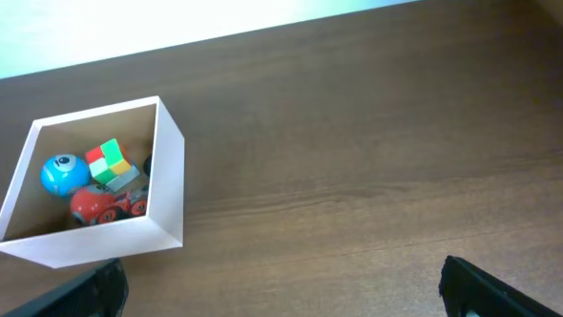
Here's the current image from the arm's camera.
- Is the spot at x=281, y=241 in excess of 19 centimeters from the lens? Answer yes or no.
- Yes
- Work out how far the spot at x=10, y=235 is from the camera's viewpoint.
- 36.0 centimeters
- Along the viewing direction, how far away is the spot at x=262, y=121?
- 52.0 centimeters
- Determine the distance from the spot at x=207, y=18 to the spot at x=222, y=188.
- 37.8 centimeters
